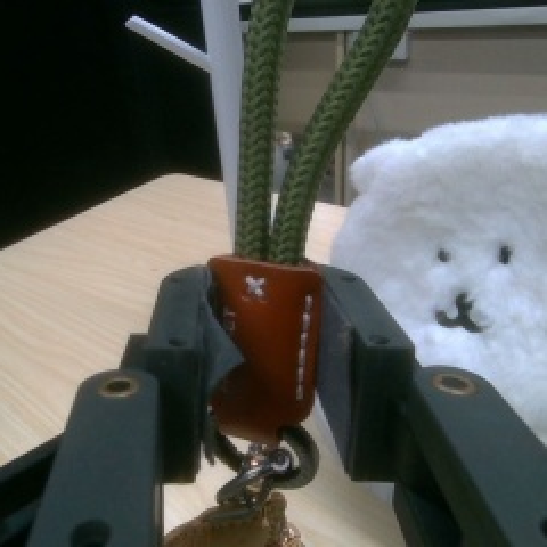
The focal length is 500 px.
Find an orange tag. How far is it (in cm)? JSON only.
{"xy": [270, 292], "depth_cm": 8.9}
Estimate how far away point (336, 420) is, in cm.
8.4
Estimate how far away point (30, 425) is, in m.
0.314
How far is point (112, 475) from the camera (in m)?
0.054
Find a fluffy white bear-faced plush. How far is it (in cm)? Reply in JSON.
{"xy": [513, 238], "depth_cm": 18.6}
